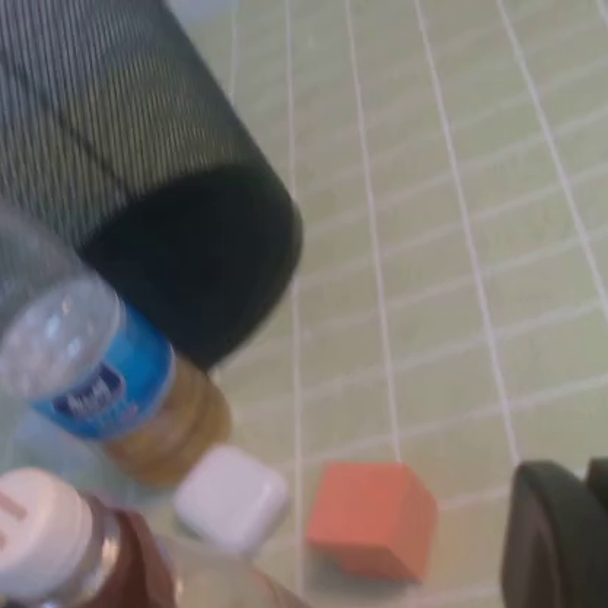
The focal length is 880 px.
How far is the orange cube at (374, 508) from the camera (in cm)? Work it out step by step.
Real span ≈ 4.7 cm
Opposite edges: (361, 573), (385, 462)
Span in pixels = √((385 - 361)² + (573 - 462)²) = 114 px
Depth = focal length · real span / span in pixels = 880 · 4.7 / 114 = 36.3 cm
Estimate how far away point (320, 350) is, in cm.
45.1
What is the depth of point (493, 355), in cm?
40.4
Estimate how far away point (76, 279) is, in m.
0.383
